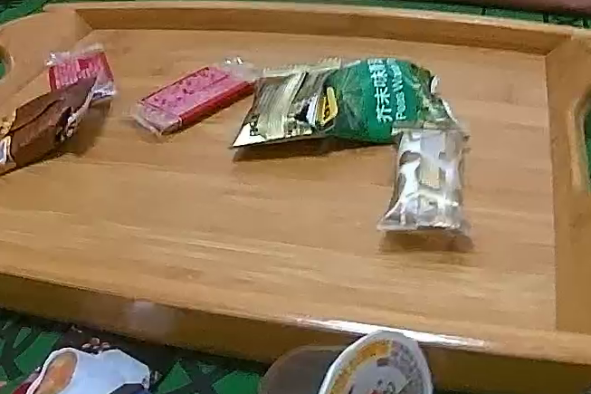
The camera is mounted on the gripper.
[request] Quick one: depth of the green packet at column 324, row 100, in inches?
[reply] 11.8
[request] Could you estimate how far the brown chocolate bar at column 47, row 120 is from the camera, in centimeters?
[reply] 29.0
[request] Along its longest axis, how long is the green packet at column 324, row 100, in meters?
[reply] 0.086
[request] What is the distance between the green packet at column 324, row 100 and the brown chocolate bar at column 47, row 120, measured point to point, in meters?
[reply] 0.132
